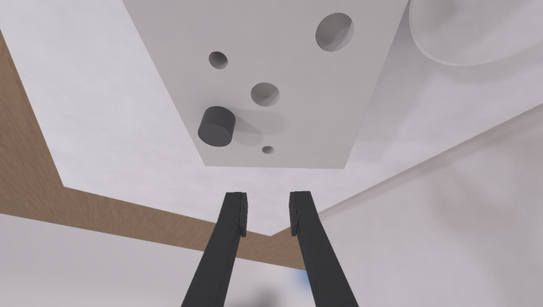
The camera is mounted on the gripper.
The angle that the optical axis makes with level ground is 38 deg.
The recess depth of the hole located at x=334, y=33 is 0.013 m.
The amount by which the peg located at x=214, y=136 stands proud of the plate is 0.023 m.
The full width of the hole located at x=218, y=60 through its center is 0.014 m.
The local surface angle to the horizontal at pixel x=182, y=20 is 0 deg.
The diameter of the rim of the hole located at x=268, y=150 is 0.014 m.
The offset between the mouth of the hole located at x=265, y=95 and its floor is 0.014 m.
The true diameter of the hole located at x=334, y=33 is 0.024 m.
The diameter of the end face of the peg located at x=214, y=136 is 0.030 m.
